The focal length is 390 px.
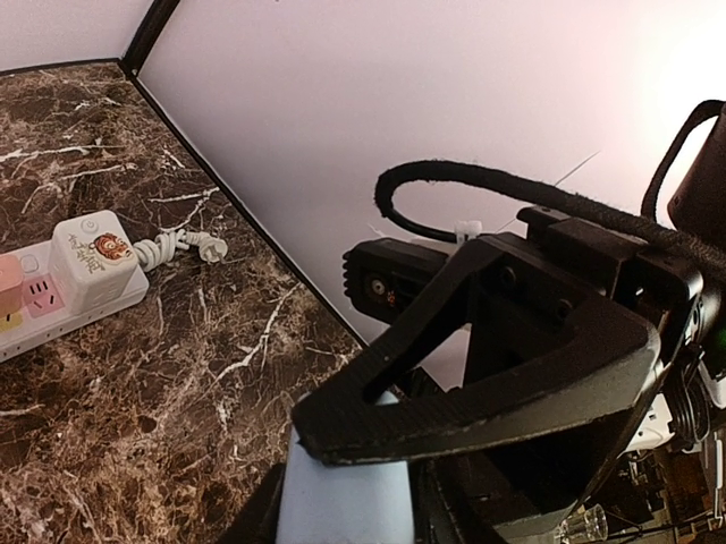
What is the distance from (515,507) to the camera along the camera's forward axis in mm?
96

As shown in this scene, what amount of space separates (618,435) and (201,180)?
52.3 centimetres

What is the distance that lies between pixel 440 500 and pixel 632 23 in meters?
0.511

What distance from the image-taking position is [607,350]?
0.068 meters

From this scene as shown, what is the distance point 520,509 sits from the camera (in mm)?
95

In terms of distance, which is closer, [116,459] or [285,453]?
[116,459]

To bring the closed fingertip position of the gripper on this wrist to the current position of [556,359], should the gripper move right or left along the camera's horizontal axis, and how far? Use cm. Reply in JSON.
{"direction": "right", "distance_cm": 4.0}

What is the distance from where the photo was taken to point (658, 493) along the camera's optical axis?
7.530ft

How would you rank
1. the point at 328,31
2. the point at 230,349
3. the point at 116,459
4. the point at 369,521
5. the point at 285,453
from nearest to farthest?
the point at 369,521, the point at 116,459, the point at 285,453, the point at 230,349, the point at 328,31

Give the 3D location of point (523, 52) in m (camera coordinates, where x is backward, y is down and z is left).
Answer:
(-0.374, -0.257, -0.198)

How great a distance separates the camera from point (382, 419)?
0.242 feet

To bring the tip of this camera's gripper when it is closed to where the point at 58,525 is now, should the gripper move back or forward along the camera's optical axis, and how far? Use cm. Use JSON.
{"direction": "forward", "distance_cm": 9.1}

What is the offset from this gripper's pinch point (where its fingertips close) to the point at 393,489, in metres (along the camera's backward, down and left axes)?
(0.024, -0.011, -0.005)

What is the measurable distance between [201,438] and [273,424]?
84mm

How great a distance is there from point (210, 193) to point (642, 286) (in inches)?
19.78

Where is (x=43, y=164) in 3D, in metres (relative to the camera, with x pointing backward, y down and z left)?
(-0.319, -0.118, 0.337)

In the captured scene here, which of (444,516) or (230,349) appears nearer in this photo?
(444,516)

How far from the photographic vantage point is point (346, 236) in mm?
555

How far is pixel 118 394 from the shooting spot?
0.914 ft

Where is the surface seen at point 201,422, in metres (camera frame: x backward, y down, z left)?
(-0.323, 0.137, 0.140)

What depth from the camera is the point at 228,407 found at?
0.350 meters

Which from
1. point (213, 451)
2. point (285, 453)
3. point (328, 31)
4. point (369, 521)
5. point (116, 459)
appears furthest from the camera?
point (328, 31)

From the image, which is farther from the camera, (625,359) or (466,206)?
(466,206)

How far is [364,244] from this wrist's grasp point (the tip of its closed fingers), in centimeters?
11.2

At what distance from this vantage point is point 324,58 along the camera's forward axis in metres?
0.459

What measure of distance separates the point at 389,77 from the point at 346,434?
46.5cm

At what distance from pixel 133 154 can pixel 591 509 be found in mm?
1057
